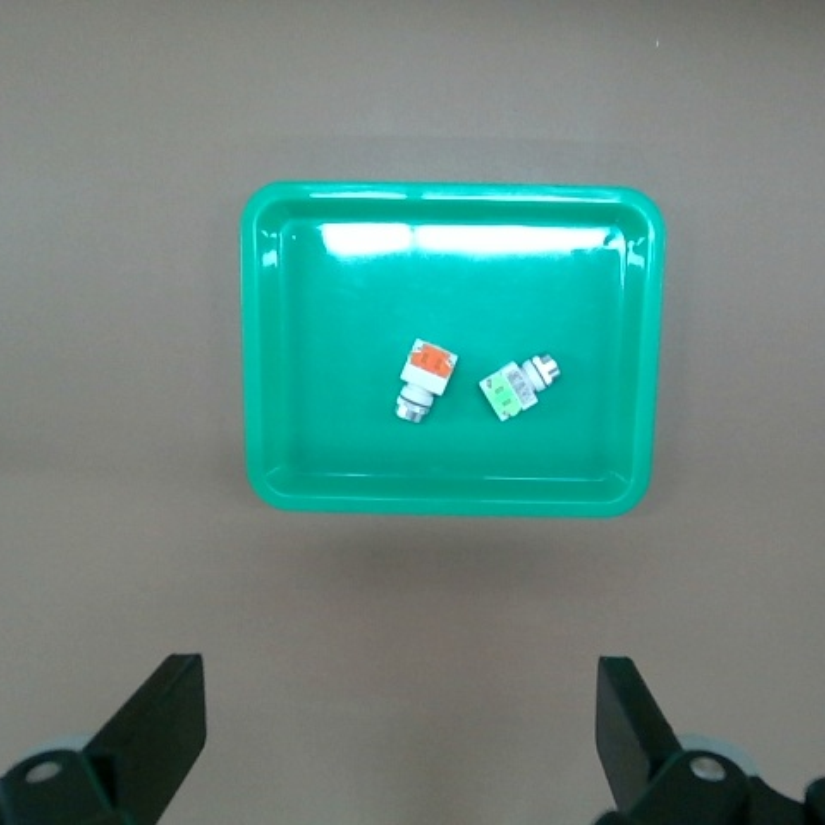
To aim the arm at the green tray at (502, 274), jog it 6 cm to the right and 15 cm up.
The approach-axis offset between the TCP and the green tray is 40 cm.
